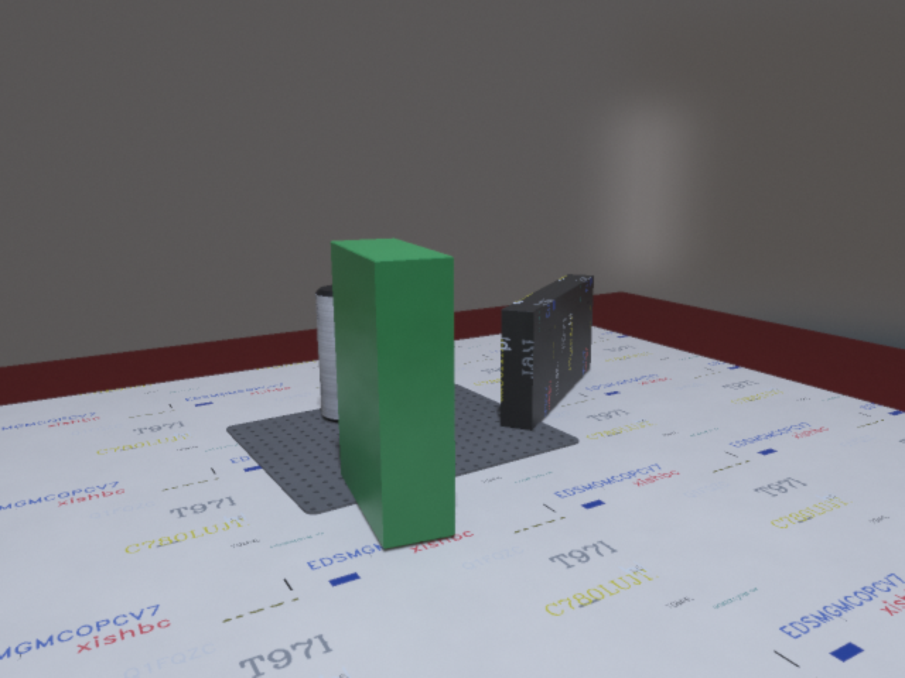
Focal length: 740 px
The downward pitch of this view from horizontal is 13 deg.
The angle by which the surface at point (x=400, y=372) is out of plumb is 0 deg.
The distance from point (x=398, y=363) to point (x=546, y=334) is 29.1 cm.
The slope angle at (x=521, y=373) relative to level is 90 deg.
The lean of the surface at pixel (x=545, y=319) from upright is 0 deg.
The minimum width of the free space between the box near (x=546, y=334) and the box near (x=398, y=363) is 13.3 cm.
